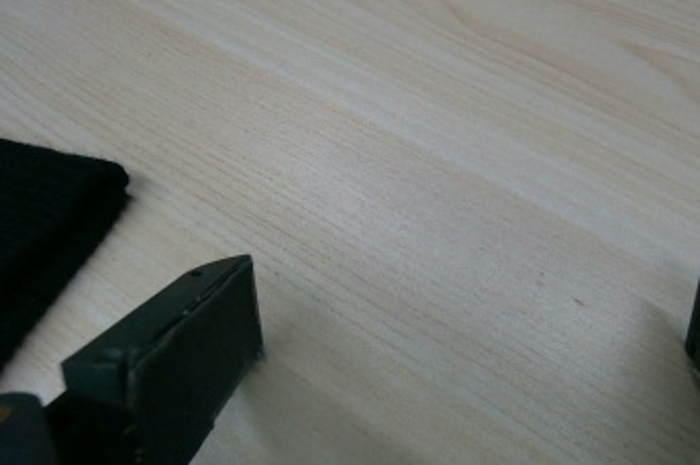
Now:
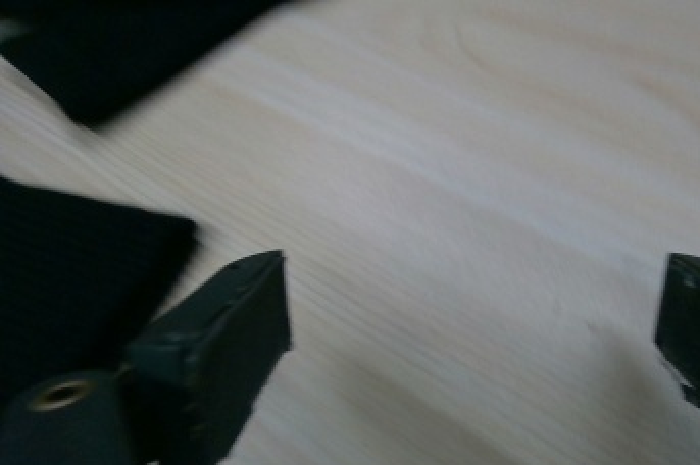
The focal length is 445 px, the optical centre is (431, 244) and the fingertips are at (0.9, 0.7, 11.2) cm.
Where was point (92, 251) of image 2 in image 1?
out of view
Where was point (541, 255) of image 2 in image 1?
[524, 222]
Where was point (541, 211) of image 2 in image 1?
[525, 174]
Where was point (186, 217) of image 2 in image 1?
[112, 162]
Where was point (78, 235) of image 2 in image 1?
out of view
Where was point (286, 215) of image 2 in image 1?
[236, 168]
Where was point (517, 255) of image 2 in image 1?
[497, 221]
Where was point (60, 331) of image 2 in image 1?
out of view
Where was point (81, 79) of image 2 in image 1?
out of view
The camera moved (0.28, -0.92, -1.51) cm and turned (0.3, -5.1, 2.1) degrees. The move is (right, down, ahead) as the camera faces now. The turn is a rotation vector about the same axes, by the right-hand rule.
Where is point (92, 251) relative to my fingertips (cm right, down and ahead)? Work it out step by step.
Match in image 1: out of view, so can't triangulate
Depth by eye: about 12.9 cm
Right of the camera = (x - centre x) * depth / focal length = (92 - 431) * 12.9 / 445 = -9.8 cm
Down from the camera = (y - centre y) * depth / focal length = (251 - 244) * 12.9 / 445 = 0.2 cm
From the fingertips = (right, down, depth) - fingertips = (-9.8, 0.2, 12.9) - (0.9, 0.7, 11.2) = (-10.7, -0.5, 1.7) cm
Would the fingertips close on that exact spot? no
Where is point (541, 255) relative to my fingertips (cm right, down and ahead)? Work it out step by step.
Match in image 1: (524, 222)
Lens distortion: small
With the camera's turn undone = (524, 222) rotated by (-0.3, 5.1, -2.1) degrees = (565, 220)
Parallax in y = 220 - 255 = -35 px
Pixels from centre = 220 - 244 = -24 px
Depth = (focal length * move down - pixels from centre * move ahead) / parallax = (445 * (-0.92) - (-24) * (-1.51)) / (-35) = (-409.4 - 36.24) / (-35) = -445.64 / (-35) = 12.7 cm
Right of the camera = (x - centre x) * depth / focal length = (541 - 431) * 12.7 / 445 = 3.1 cm
Down from the camera = (y - centre y) * depth / focal length = (255 - 244) * 12.7 / 445 = 0.3 cm
From the fingertips = (right, down, depth) - fingertips = (3.1, 0.3, 12.7) - (0.9, 0.7, 11.2) = (2.2, -0.4, 1.5) cm
Would the fingertips close on that exact spot? maybe
